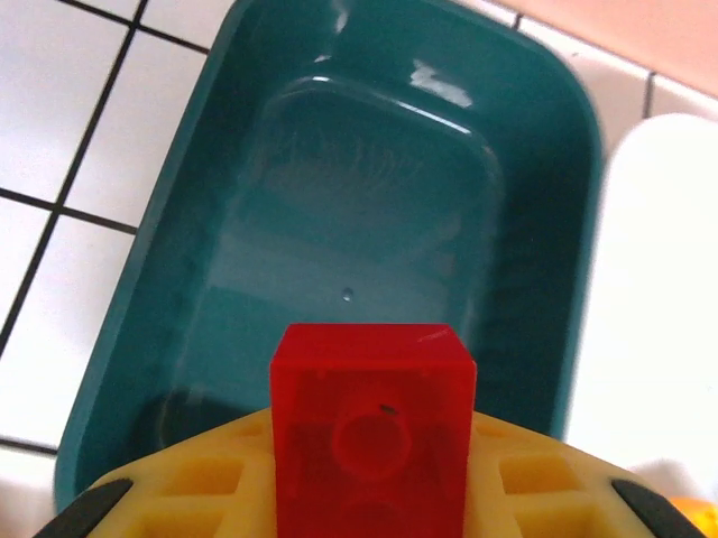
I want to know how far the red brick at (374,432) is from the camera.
roughly 2.0 inches
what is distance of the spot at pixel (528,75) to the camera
roughly 7.8 inches
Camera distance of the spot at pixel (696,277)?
roughly 10.6 inches
